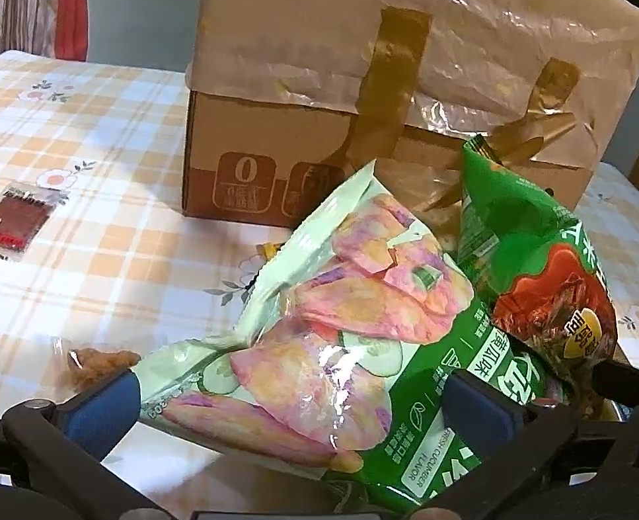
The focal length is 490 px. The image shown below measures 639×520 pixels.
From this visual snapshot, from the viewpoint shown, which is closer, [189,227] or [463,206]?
[463,206]

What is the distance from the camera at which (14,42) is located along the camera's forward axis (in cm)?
56.8

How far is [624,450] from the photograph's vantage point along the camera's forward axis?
71 millimetres

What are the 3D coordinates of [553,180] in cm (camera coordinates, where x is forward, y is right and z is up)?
(33.5, 17.4, 5.8)

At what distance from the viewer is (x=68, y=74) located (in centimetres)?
48.1

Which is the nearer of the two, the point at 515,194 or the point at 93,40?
the point at 515,194

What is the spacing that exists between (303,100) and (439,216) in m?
0.10

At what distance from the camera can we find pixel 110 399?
107 mm

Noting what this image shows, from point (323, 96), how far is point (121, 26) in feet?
3.57

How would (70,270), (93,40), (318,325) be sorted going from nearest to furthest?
(318,325) → (70,270) → (93,40)

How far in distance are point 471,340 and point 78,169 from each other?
1.009ft

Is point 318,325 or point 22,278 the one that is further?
point 22,278

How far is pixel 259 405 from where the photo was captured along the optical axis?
12.9cm

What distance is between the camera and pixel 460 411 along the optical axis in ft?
0.40

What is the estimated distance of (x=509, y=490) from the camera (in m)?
0.07

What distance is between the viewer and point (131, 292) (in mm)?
260

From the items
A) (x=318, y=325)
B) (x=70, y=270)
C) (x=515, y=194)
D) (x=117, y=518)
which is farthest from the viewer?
(x=70, y=270)

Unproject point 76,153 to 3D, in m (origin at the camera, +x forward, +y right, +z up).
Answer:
(0.356, -0.194, 0.085)

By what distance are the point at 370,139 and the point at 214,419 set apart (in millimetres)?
213

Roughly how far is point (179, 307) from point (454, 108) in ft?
0.66

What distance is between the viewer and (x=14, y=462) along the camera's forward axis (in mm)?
77

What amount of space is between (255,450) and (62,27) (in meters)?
0.82

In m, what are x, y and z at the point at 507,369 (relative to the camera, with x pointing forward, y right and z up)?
(0.179, 0.073, -0.042)
